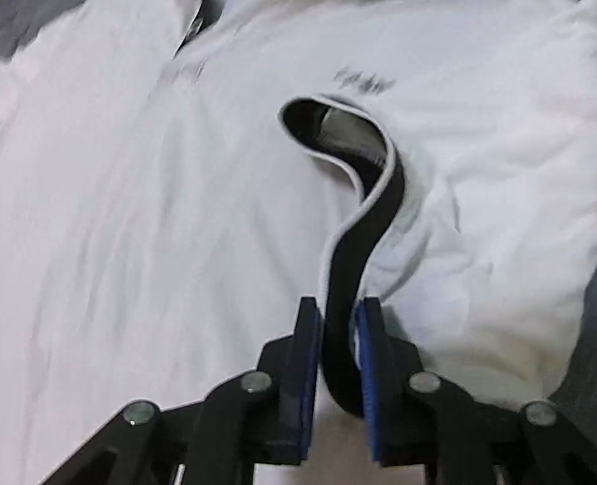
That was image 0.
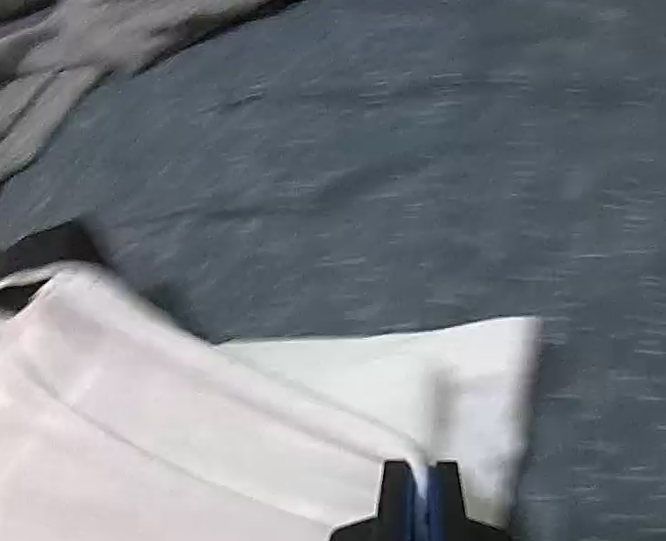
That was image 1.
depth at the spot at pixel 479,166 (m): 0.243
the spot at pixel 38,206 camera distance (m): 0.304
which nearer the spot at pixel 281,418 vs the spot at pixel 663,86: spot at pixel 281,418
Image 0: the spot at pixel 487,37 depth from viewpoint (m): 0.154
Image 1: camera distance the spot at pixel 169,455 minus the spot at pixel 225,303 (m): -0.075
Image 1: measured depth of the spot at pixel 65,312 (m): 0.174
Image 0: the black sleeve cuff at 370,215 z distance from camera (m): 0.121
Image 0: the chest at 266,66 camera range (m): 0.187
